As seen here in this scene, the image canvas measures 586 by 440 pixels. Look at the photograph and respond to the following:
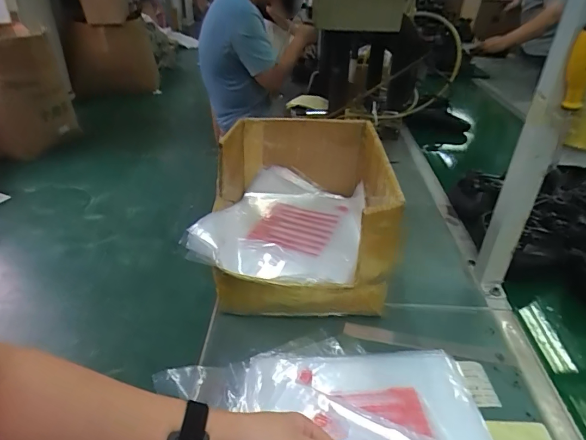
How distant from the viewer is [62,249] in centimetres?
186.7

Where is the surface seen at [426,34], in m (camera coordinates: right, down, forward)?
(0.303, -0.421, 0.928)

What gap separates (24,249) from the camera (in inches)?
74.25

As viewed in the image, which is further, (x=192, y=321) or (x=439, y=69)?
(x=192, y=321)

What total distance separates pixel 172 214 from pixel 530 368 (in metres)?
1.623

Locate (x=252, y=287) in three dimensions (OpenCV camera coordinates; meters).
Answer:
(-0.067, 0.111, 0.669)

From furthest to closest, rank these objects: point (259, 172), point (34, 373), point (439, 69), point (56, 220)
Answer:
1. point (56, 220)
2. point (439, 69)
3. point (259, 172)
4. point (34, 373)

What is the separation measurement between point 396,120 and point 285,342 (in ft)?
2.465

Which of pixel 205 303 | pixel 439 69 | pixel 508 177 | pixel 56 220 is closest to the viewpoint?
pixel 508 177

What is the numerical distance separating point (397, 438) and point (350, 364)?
0.421 ft

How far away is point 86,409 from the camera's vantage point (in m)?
0.341

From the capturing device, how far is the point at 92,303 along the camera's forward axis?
179.9cm

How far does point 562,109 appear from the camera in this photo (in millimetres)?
553

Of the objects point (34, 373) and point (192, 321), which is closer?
point (34, 373)

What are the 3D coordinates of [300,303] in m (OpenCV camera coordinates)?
(0.013, 0.139, 0.683)

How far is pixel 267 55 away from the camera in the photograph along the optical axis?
50.71 inches

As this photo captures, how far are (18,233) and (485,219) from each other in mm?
1943

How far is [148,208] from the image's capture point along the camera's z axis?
1.980 meters

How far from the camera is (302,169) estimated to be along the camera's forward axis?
3.083 ft

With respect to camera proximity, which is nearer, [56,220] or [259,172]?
[259,172]

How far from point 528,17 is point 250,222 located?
1242mm

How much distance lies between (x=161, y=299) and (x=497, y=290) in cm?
138.6

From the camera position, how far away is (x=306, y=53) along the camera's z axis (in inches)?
56.27
